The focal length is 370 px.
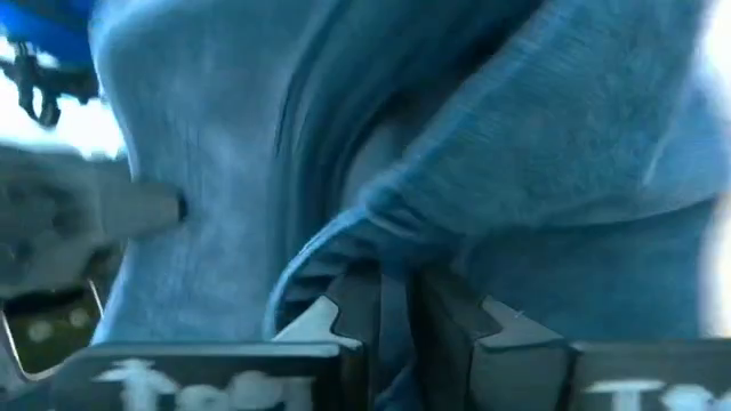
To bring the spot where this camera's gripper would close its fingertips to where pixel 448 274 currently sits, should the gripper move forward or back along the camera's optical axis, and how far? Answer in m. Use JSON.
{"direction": "back", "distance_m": 0.025}

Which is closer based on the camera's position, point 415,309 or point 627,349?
point 627,349

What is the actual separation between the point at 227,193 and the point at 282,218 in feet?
0.08

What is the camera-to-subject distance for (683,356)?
0.04m

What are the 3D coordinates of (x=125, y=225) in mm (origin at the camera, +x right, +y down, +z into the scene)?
(-95, 8, 147)

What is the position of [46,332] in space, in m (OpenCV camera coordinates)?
(-0.155, 0.062, 0.179)

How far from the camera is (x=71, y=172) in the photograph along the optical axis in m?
0.15

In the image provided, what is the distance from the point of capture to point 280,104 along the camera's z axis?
0.12 meters

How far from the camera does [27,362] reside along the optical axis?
0.17 m

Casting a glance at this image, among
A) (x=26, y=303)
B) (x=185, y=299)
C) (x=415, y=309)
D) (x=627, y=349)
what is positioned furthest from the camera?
(x=26, y=303)

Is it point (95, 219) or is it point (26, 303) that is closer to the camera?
point (95, 219)

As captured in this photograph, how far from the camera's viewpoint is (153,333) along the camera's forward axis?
141 millimetres

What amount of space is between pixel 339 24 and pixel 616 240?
0.351 feet

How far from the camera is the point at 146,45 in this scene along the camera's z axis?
0.392ft

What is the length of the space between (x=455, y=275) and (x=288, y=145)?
0.224 feet

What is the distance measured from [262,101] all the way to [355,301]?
0.08m

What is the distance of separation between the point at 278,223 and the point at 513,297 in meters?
0.08

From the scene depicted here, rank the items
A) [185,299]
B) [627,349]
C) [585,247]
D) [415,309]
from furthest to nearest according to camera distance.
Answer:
[185,299]
[585,247]
[415,309]
[627,349]

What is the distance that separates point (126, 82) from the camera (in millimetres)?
126

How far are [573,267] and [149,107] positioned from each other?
15.3 cm

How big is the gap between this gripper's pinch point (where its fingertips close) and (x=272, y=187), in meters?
0.05

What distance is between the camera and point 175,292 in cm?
14.4

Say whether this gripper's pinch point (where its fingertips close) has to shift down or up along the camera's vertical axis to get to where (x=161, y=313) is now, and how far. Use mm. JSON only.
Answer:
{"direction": "down", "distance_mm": 23}

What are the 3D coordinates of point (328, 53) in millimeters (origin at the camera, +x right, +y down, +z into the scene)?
(-10, -44, 107)

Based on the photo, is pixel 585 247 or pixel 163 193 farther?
pixel 163 193

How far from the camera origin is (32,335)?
175mm

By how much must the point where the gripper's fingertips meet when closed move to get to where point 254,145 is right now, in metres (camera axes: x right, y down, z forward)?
(-0.048, -0.039, 0.017)
